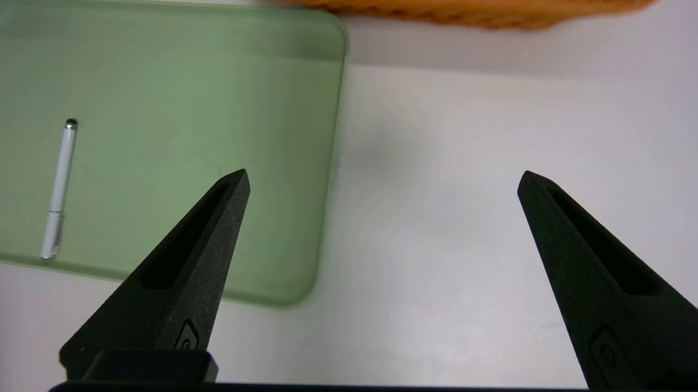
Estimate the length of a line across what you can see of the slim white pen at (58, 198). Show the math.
Physical size ~ 13.9 cm
Opposite edges: (48, 258), (73, 119)
Size in the image = sqrt((73 - 48)**2 + (258 - 119)**2) = 141 px
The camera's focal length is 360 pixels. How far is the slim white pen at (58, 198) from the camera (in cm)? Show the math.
Depth = focal length * physical size / size in the image = 360 * 13.9 / 141 = 35.5 cm
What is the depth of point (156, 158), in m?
0.34
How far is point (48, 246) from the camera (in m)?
0.34
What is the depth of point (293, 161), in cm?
32.2
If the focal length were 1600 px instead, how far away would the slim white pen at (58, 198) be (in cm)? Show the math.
Depth = focal length * physical size / size in the image = 1600 * 13.9 / 141 = 157.7 cm
